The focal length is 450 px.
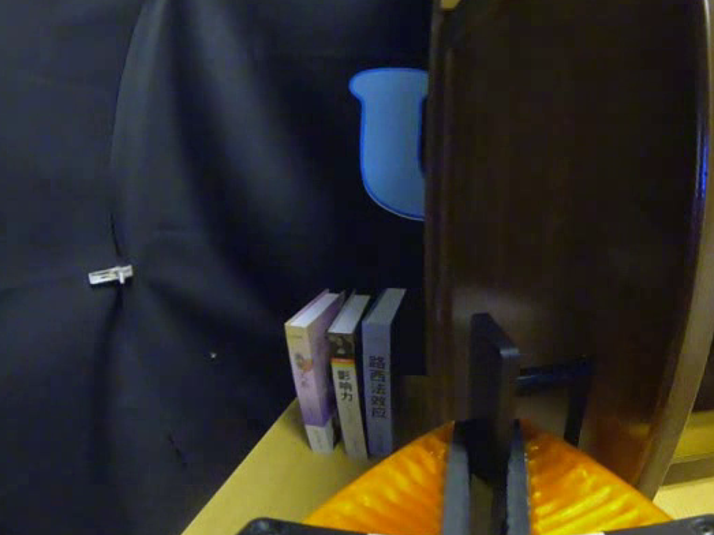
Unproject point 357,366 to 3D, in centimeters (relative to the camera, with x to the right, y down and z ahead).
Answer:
(-0.5, 14.6, 56.2)

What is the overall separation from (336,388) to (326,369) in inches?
1.38

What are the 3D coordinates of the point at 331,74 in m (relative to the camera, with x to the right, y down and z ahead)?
(-0.066, -0.392, 0.730)

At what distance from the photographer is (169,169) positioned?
0.833 meters

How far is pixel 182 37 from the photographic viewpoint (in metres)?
0.743

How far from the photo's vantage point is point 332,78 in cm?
73.2

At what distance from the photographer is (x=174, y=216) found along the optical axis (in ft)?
2.825

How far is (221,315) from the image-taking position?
3.040 feet

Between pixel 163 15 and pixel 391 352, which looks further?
pixel 163 15

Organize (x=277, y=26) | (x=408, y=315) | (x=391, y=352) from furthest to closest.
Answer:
(x=277, y=26), (x=408, y=315), (x=391, y=352)

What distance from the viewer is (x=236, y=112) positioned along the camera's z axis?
78.3 cm

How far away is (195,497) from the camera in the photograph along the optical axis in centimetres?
101.5

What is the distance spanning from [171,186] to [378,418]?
640 millimetres

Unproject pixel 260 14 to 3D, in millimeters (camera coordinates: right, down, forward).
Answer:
(-231, -542, 717)

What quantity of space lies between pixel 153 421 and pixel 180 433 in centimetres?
9.1

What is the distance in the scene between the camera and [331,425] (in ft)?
2.065

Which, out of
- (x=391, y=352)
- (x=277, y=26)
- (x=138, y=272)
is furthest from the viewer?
(x=138, y=272)

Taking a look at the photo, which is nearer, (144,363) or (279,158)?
(279,158)

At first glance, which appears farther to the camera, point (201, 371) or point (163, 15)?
point (201, 371)

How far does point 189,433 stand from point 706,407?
1.110 m

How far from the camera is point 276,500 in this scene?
51.1 centimetres

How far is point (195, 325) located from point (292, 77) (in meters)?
0.621

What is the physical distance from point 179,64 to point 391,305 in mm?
687
